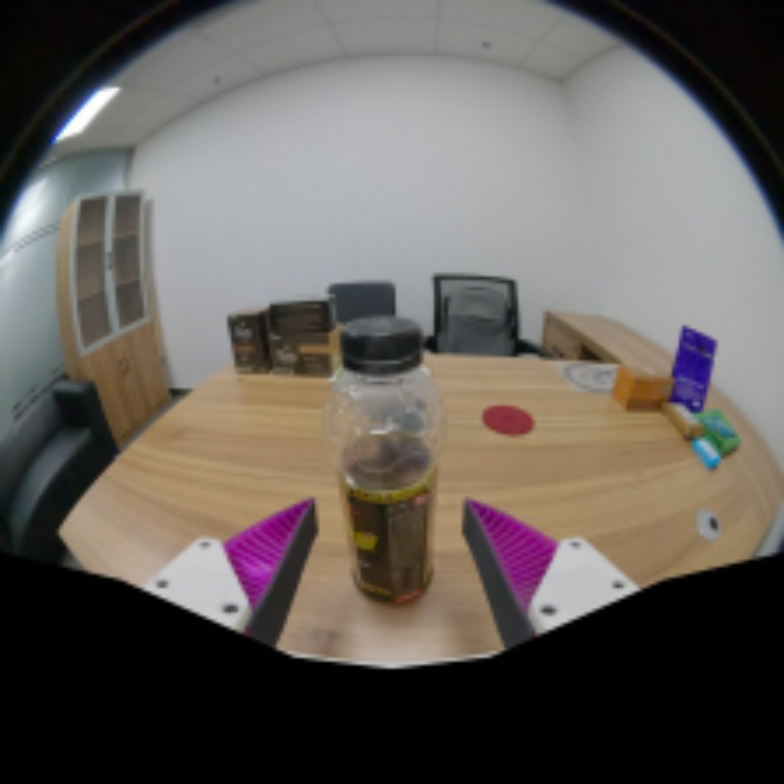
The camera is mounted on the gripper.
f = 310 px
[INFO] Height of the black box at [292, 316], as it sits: 169 mm
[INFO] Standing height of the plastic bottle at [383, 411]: 226 mm
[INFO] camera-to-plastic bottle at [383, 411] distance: 145 mm
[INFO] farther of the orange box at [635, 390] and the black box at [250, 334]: the black box
